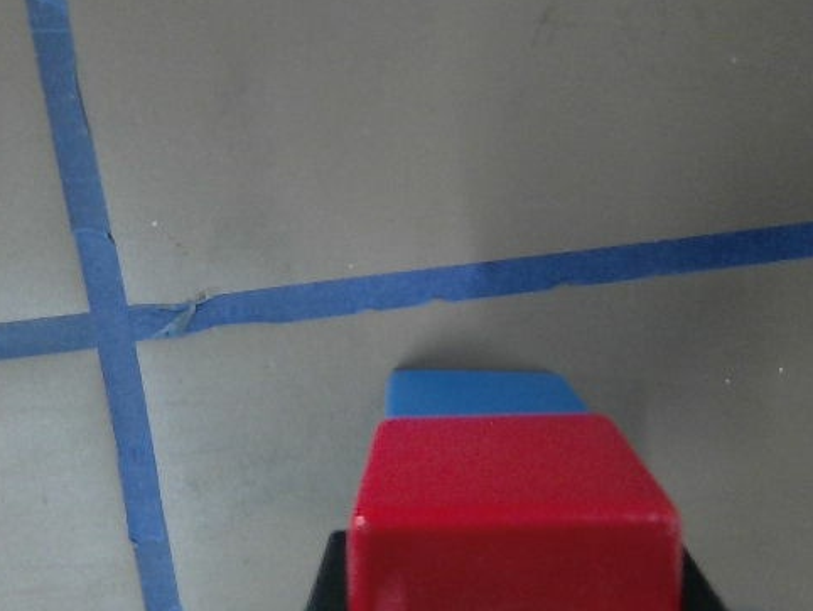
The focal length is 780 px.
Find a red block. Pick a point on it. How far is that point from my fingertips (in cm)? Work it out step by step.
Where the fingertips would meet: at (499, 569), depth ~ 16.0 cm
Red block: at (515, 544), depth ~ 12.8 cm
Ahead = object depth - fingertip depth = 12.8 - 16.0 = -3.2 cm
Right of the fingertips ~ 0.0 cm
Down from the fingertips ~ -1.6 cm
Straight-line distance = sqrt(ahead**2 + right**2 + down**2) = sqrt((-3.2)**2 + 0.0**2 + (-1.6)**2) = 3.6 cm
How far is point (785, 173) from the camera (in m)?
0.212
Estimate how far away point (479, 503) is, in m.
0.130
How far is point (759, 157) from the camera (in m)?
0.211
